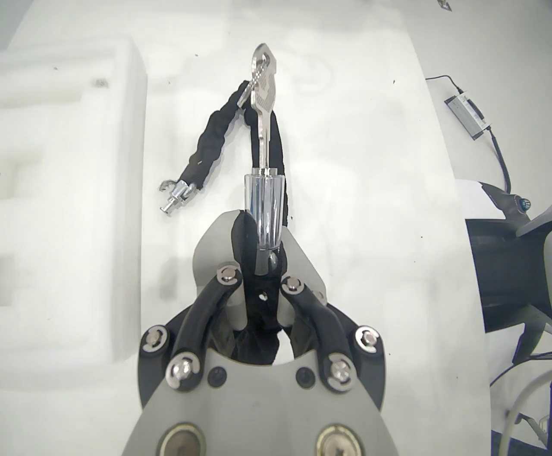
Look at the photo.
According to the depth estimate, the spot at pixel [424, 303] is 21.7 cm from the camera.
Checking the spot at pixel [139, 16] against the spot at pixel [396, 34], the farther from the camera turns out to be the spot at pixel [396, 34].
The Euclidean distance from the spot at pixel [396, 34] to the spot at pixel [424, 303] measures 42.4 cm.
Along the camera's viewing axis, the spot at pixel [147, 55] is 24.0 cm out.
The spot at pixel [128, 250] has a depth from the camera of 17.4 cm.
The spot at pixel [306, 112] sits 25.4 cm from the camera.
